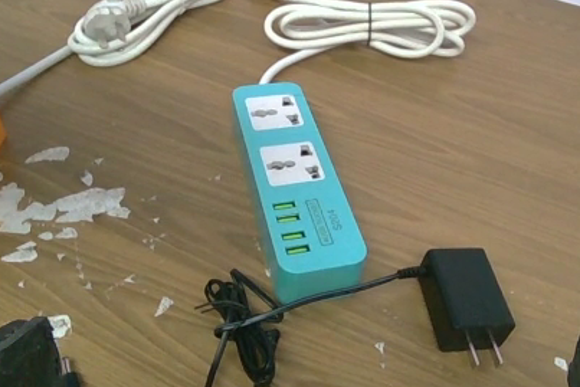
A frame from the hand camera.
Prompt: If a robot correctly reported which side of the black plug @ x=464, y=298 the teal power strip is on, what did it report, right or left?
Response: left

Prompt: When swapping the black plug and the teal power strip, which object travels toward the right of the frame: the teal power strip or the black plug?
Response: the teal power strip

